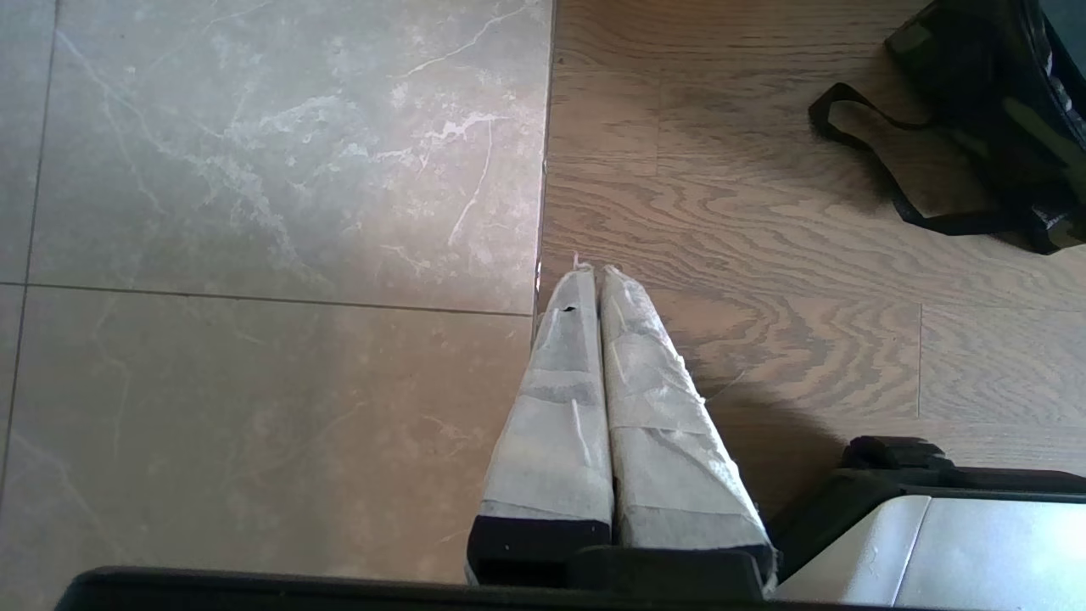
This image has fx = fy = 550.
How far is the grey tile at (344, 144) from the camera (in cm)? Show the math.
Real size: about 59.9 cm
Edges: (48, 126), (541, 157)
Size in pixels = sqrt((541 - 48)^2 + (157 - 126)^2) = 494 px
Depth = focal length * real size / size in pixels = 550 * 59.9 / 494 = 66.7 cm
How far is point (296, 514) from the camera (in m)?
0.619
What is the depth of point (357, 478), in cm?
61.9
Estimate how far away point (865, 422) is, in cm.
61.8
